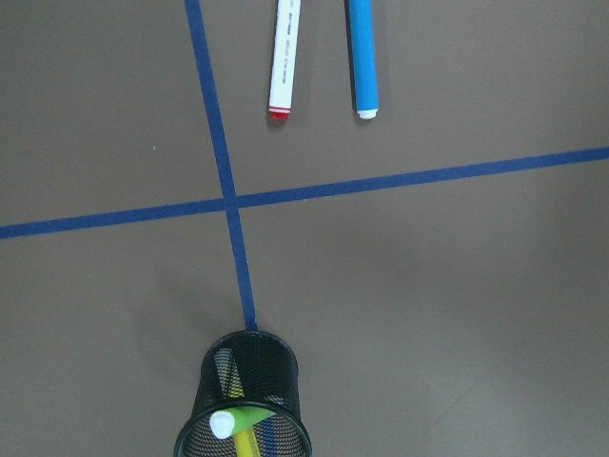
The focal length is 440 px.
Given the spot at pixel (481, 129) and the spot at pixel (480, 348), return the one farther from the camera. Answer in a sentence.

Of the spot at pixel (481, 129) and the spot at pixel (480, 348), the more distant from the viewpoint is the spot at pixel (480, 348).

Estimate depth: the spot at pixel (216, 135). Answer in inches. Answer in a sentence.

In this image, the depth of the spot at pixel (216, 135) is roughly 12.8 inches.

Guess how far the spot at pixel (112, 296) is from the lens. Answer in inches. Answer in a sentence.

Along the camera's viewing axis, the spot at pixel (112, 296) is 13.9 inches out.

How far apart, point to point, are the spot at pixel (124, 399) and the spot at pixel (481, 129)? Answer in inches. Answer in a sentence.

Measured point to point, the spot at pixel (124, 399) and the spot at pixel (481, 129) are 14.6 inches apart.

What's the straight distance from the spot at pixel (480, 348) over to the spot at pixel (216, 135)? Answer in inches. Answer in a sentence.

The straight-line distance between the spot at pixel (480, 348) and the spot at pixel (216, 135) is 11.5 inches.

